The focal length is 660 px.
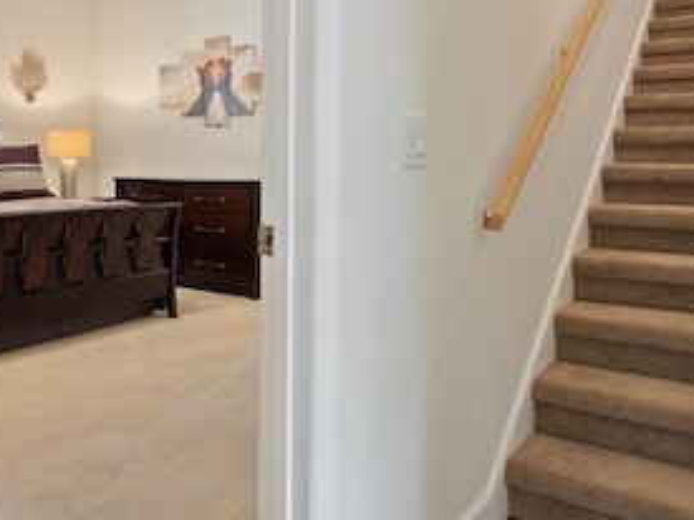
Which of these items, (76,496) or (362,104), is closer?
(362,104)

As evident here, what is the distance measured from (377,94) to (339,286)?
39cm

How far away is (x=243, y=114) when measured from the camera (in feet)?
18.3

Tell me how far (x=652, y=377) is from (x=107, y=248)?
10.1 ft

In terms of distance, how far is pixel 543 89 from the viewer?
2148 millimetres

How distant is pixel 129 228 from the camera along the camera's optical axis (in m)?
4.16

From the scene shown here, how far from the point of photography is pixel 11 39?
226 inches

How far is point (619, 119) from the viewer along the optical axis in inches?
121

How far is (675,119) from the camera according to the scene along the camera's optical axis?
3075mm

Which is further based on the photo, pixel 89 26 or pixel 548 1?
pixel 89 26

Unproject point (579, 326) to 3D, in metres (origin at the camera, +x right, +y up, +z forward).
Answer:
(0.79, -0.21, 2.29)

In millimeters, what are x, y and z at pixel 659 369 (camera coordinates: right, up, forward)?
(1005, -336, 2188)

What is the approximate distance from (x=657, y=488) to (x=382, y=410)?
0.93 m

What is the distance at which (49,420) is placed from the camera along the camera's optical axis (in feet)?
9.04

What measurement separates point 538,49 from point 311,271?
1.39 m

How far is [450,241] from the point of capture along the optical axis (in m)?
1.63

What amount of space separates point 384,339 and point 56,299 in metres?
2.92

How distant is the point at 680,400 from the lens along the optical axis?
78.8 inches

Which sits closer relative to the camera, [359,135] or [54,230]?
[359,135]

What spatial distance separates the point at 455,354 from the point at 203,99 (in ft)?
15.5

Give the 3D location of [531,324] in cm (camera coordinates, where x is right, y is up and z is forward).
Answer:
(59, -19, 216)

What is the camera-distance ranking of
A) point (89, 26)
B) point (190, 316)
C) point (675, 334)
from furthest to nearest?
point (89, 26)
point (190, 316)
point (675, 334)

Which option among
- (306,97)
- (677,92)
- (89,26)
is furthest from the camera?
(89,26)
